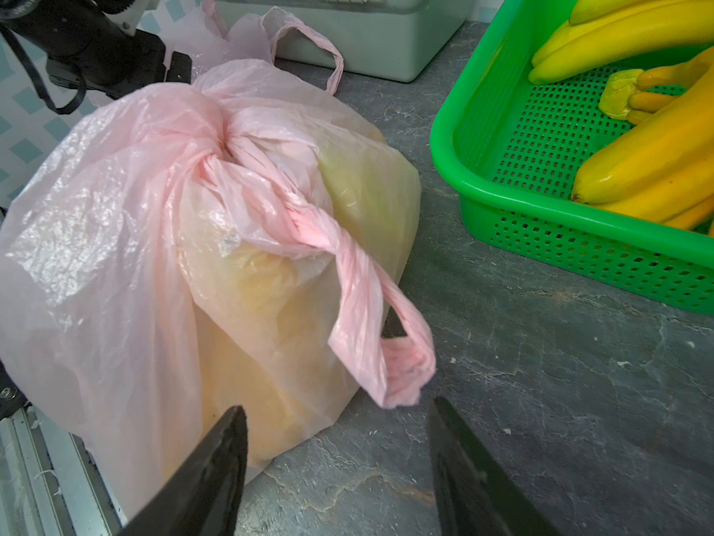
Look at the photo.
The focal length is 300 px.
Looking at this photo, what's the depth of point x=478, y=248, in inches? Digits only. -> 11.6
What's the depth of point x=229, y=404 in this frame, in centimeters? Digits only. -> 16.2
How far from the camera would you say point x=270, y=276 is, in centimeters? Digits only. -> 12.7
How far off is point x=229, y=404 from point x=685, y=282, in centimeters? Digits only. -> 29.6
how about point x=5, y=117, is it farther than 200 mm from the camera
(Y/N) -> Y
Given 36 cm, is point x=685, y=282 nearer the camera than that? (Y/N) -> Y
